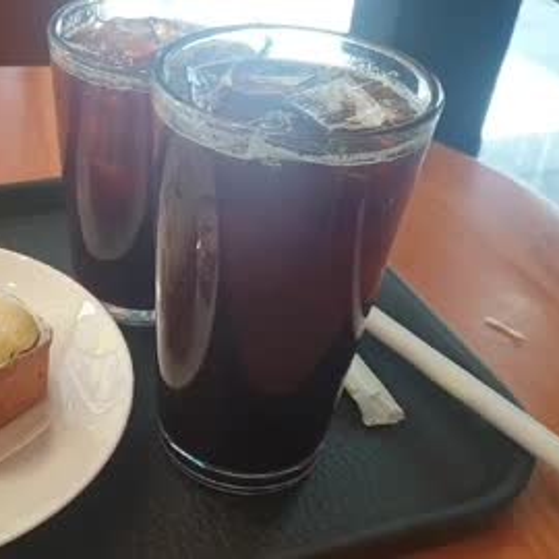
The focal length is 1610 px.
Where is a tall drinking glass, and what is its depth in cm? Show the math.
Location: (272, 237)
Endpoints: (226, 489), (309, 30)
Span in the image = sqrt((309 - 226)^2 + (489 - 30)^2) = 466 px
Actual span ≈ 14.5 cm
Depth = focal length * actual span / span in the image = 1610 * 14.5 / 466 = 50.1 cm
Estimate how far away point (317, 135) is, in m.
0.46
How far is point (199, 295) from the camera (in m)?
0.51
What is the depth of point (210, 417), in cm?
52.8
